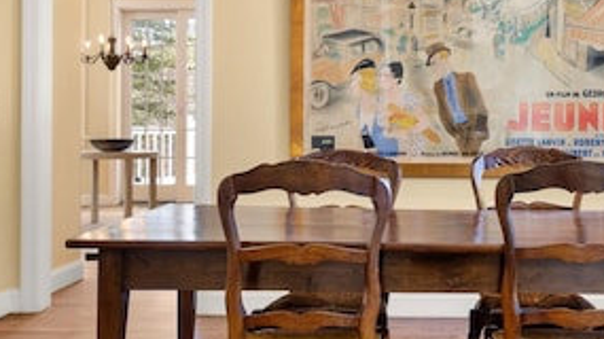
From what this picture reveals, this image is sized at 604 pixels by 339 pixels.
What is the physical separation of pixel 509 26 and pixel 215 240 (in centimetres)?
270

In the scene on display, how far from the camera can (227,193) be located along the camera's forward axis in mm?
1984

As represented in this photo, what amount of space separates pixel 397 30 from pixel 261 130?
3.12 feet

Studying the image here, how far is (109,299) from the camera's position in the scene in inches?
87.0

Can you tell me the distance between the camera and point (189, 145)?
10.2m

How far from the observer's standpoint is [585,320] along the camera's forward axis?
1913 mm

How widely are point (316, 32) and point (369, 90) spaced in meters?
0.44

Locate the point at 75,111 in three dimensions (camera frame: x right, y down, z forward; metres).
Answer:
(-1.56, -0.41, 5.91)

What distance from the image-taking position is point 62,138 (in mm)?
5767

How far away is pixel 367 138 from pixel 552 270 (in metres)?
2.48

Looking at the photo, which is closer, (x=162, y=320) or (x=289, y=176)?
(x=289, y=176)

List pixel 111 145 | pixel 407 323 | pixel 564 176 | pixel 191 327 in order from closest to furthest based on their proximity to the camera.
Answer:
pixel 564 176 < pixel 191 327 < pixel 407 323 < pixel 111 145

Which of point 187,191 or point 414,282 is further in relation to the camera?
point 187,191

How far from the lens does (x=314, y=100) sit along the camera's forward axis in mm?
4451

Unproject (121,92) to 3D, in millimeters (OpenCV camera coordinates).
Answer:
(-2191, -969, 10353)

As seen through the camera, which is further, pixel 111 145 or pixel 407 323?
pixel 111 145

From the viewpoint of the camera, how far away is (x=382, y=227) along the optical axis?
196 centimetres

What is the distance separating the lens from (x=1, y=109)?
4.72 metres

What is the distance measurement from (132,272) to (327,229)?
0.54 meters

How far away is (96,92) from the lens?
33.7 feet

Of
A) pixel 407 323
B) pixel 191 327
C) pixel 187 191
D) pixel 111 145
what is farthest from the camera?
pixel 187 191

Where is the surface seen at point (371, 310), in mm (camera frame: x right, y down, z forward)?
(182, 362, 2007)
